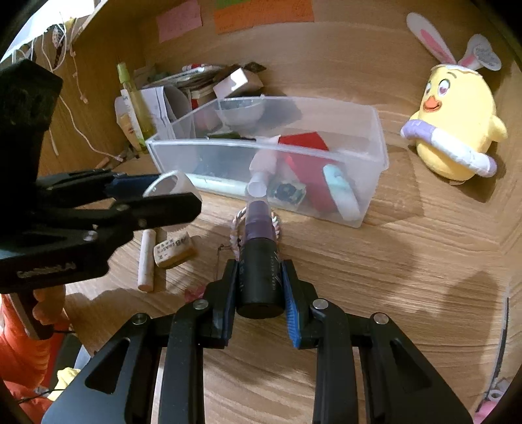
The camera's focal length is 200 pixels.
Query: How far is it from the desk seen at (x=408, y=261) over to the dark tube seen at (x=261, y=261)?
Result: 137 mm
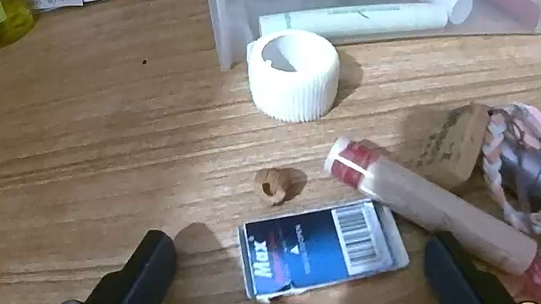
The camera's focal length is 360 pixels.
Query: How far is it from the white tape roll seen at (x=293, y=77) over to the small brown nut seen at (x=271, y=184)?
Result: 42 mm
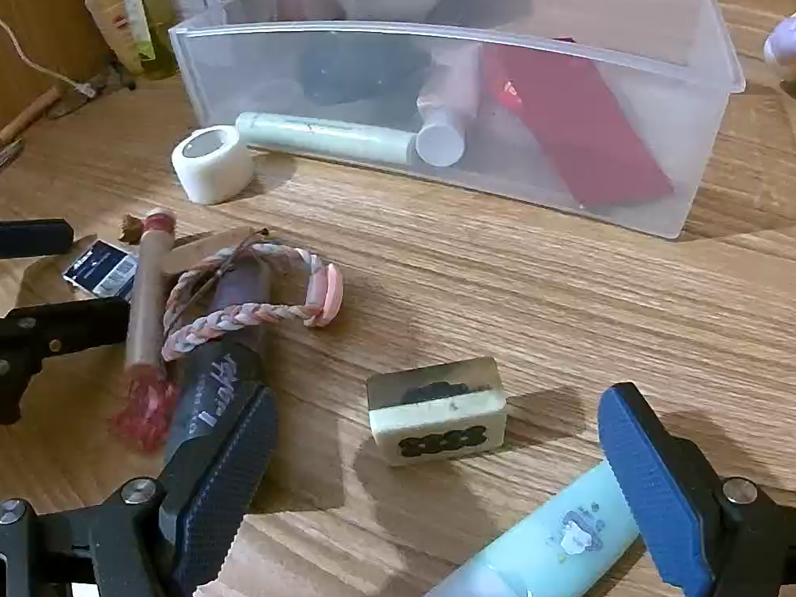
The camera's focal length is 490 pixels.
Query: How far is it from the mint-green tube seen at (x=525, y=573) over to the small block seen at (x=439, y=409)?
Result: 45 mm
